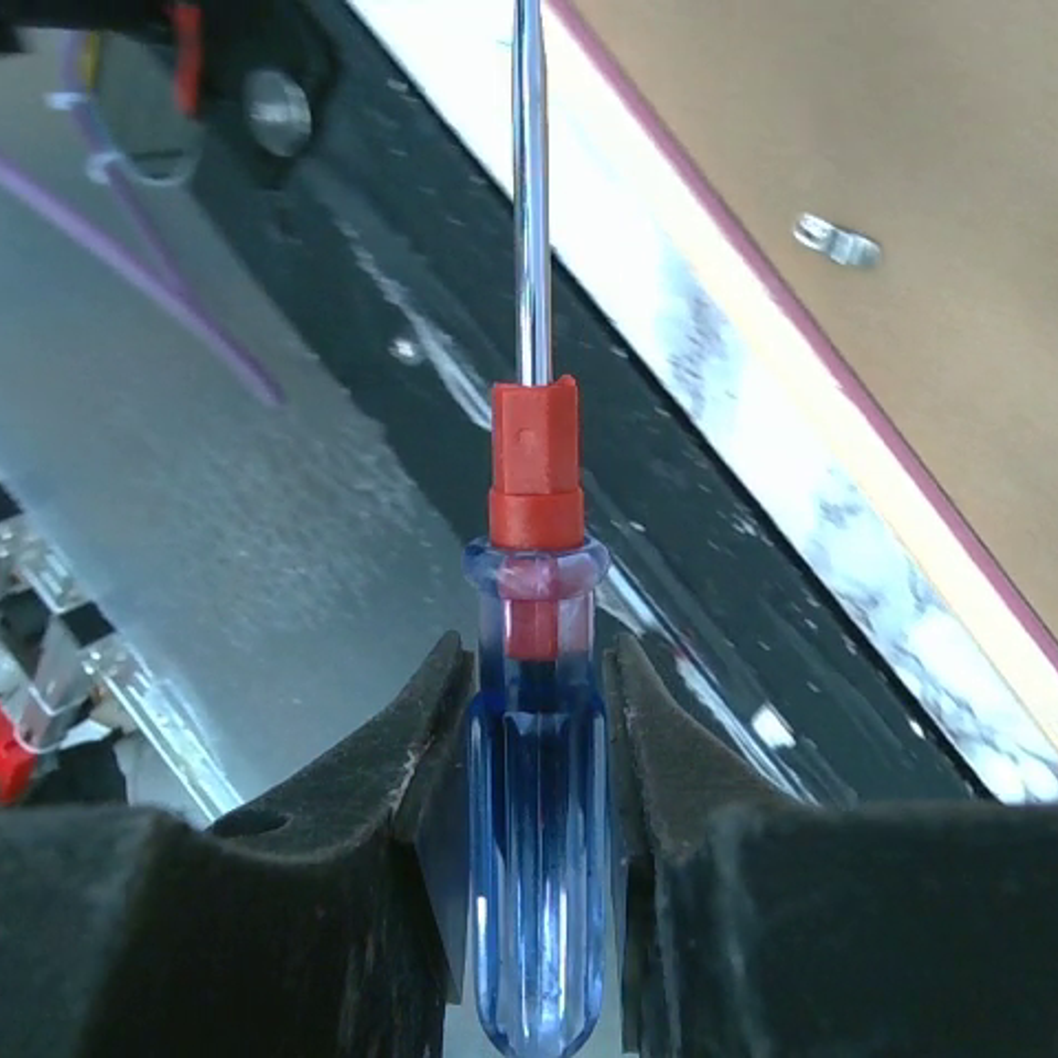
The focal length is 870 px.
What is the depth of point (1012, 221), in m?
0.205
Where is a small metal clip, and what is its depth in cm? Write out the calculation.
Position in the image: (845, 247)
Opposite edges: (794, 227), (878, 260)
Size in the image = sqrt((878 - 794)**2 + (260 - 227)**2) = 90 px
True size ~ 2.4 cm
Distance = focal length * true size / size in the image = 870 * 2.4 / 90 = 23.2 cm
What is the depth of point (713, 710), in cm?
33.4
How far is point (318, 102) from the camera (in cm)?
32.2
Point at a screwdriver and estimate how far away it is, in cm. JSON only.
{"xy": [536, 759], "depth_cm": 11.5}
